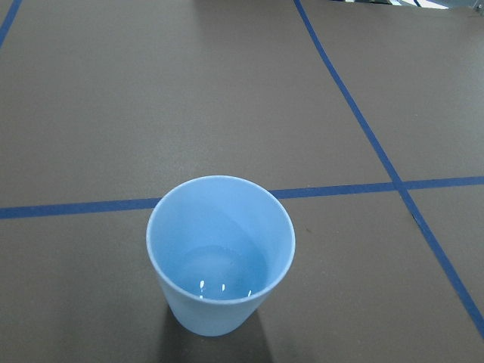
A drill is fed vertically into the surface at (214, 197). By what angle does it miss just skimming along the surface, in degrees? 7
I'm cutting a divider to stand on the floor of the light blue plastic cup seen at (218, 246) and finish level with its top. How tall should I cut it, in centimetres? 8
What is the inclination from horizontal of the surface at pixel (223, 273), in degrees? 14
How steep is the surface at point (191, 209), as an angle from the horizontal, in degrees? 83
